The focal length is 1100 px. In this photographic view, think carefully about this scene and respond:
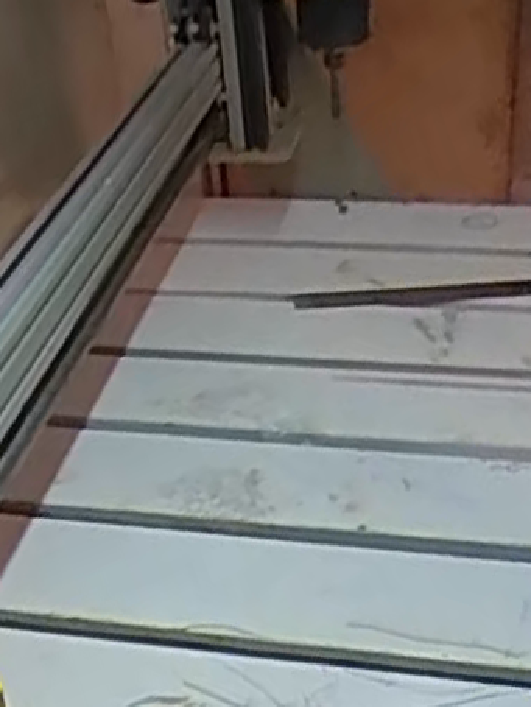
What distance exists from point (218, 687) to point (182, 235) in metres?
0.54

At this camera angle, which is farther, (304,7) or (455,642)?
(304,7)

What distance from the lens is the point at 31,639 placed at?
0.68m

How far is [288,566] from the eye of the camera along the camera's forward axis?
716mm

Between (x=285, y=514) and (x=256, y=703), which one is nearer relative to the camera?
(x=256, y=703)

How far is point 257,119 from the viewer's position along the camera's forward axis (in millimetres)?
1005

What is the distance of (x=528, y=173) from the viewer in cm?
232.2

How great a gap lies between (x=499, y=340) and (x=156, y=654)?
412 mm

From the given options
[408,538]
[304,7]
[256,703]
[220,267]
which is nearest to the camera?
[256,703]

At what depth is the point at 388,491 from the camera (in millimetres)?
776

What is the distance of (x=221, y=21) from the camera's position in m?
0.93

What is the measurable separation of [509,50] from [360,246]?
1032 mm

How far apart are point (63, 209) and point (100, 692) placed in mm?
295

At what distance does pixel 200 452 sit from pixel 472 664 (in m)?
0.27

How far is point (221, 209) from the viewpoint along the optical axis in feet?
3.68

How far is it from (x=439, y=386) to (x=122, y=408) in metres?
0.25

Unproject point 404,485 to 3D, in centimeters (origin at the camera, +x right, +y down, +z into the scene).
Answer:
(9.8, 9.3, 77.8)

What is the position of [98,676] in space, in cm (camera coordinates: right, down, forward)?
(-10.0, 19.4, 65.4)

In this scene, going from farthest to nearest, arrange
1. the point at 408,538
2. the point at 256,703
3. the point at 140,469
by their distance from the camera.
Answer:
the point at 140,469 → the point at 408,538 → the point at 256,703

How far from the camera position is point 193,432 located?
33.32 inches

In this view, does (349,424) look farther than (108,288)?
Yes

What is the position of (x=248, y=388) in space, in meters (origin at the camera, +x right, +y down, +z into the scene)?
(-0.014, 0.028, 0.888)

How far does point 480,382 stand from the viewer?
2.845 feet
